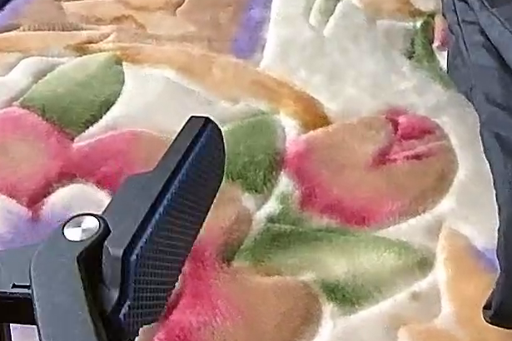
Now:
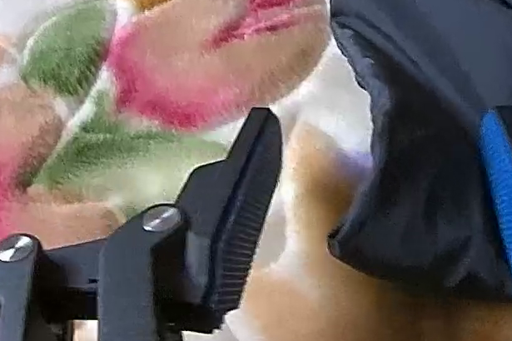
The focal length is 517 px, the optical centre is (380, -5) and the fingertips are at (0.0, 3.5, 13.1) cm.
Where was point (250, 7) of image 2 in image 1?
[395, 138]
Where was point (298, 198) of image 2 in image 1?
[450, 278]
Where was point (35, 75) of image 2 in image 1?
[223, 174]
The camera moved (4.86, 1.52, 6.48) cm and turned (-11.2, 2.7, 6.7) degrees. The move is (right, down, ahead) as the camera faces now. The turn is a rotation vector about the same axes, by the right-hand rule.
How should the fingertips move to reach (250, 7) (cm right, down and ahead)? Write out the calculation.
In image 1: (395, 138)
Lens distortion: small
Corrected for the turn = (395, 138) rotated by (11.2, -2.7, -6.7) degrees = (381, 32)
Parallax in x = 381 − 250 = 131 px
Pixels from centre = 381 − 380 = 1 px
Depth = (focal length × move right − pixels from centre × move ahead) / parallax = (517 × 4.86 − 1 × 6.48) / 131 = (2512.62 − 6.48) / 131 = 2506.14 / 131 = 19.1 cm
Right of the camera = (x − centre x) × depth / focal length = (250 − 380) × 19.1 / 517 = -4.8 cm
Down from the camera = (y − centre y) × depth / focal length = (7 − (-5)) × 19.1 / 517 = 0.4 cm
From the fingertips = (right, down, depth) − fingertips = (-4.8, 0.4, 19.1) − (0.0, 3.5, 13.1) = (-4.8, -3.1, 6.0) cm
Between the fingers? no
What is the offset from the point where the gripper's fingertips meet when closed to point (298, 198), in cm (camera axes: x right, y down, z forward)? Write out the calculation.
In image 1: (450, 278)
Lens distortion: too large to triangulate
Estimated depth ≈ 12.4 cm
Right of the camera ≈ -2.1 cm
Down from the camera ≈ 5.2 cm
From the fingertips = (right, down, depth) − fingertips = (-2.1, 5.2, 12.4) − (0.0, 3.5, 13.1) = (-2.1, 1.7, -0.7) cm
Between the fingers? maybe
